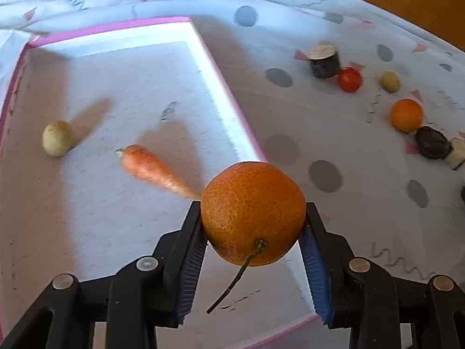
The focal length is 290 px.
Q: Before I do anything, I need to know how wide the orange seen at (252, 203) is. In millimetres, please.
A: 38 millimetres, roughly.
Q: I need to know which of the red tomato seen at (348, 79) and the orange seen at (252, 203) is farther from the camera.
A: The red tomato lies farther out.
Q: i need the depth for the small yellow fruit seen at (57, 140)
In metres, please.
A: I'd say 0.170 metres.
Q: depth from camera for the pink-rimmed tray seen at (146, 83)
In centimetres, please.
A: It's about 25.1 centimetres away.
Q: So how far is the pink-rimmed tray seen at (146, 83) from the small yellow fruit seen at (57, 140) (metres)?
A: My estimate is 0.104 metres.
